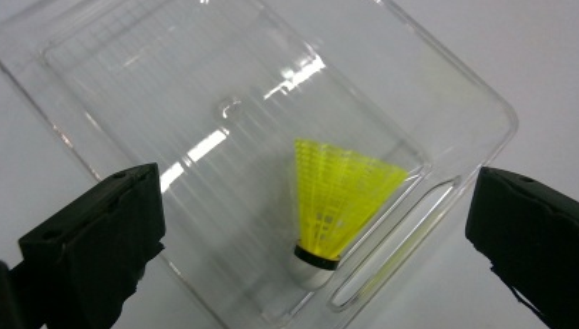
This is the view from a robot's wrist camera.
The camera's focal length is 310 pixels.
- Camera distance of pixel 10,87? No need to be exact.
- 0.20 meters.
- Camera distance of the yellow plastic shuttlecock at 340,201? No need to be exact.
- 0.16 meters.
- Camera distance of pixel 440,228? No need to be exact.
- 0.21 meters.
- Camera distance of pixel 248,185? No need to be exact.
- 0.20 meters.
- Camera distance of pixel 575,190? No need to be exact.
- 0.22 meters.
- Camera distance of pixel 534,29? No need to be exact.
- 0.25 meters.
